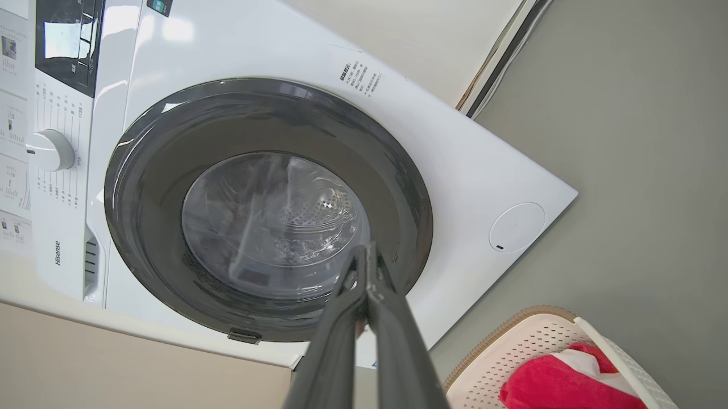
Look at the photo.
In this image, the depth of the surface at column 55, row 259 is roughly 14.7 in.
Seen from the camera, the surface at column 282, row 82 lies at a depth of 11.9 in.
Straight-line distance, the surface at column 164, row 200 to the surface at column 123, row 208: 1.8 in.
A straight line from the surface at column 136, row 215 to the surface at column 373, row 146 would be 12.2 in long.
The distance separating the surface at column 232, row 145 and the surface at column 55, row 259 is roughly 12.7 in.
The scene depth at the surface at column 136, row 215 is 13.3 in.
The distance from the camera to the surface at column 123, row 208 is 13.0 in.
The surface at column 164, row 200 lies at roughly 13.5 in from the camera.
